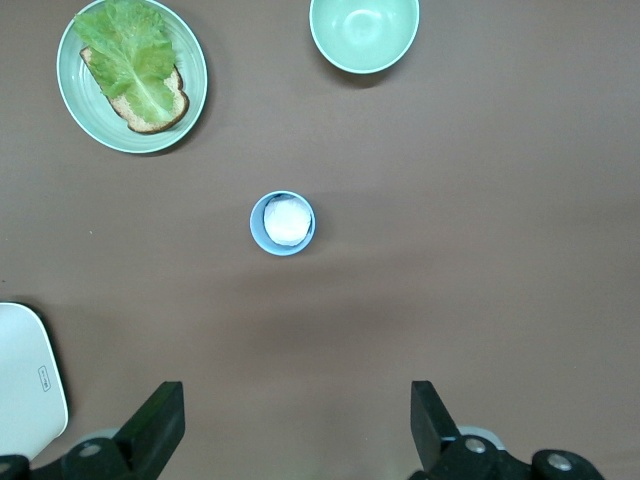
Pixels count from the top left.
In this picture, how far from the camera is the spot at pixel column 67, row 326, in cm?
59.8 cm
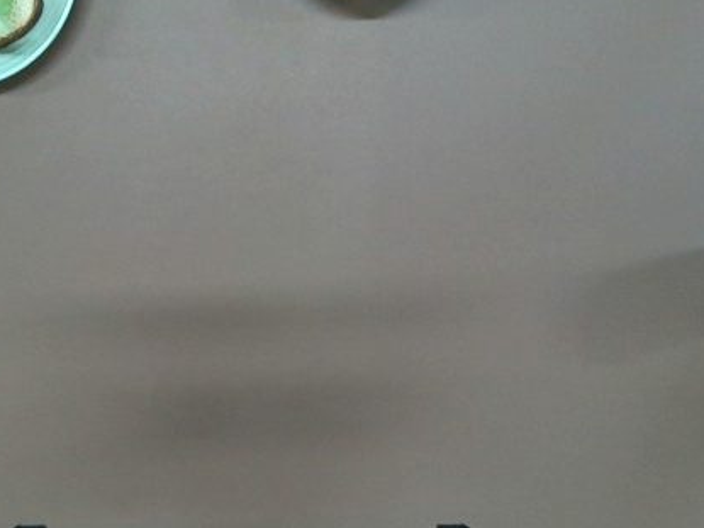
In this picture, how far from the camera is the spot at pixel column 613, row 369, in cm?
59.3 cm
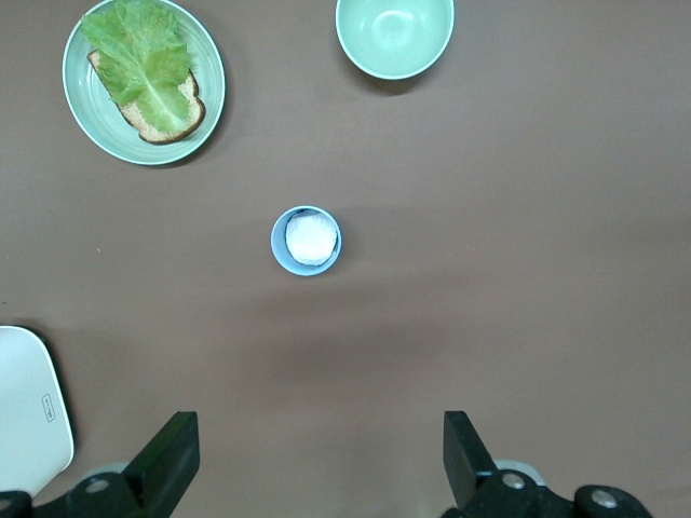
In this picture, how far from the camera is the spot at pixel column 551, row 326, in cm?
59.0 cm
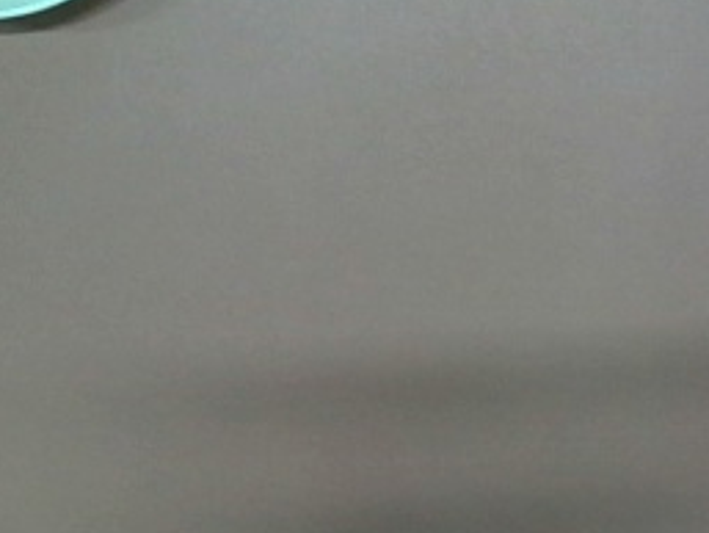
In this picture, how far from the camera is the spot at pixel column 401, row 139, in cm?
53.6 cm
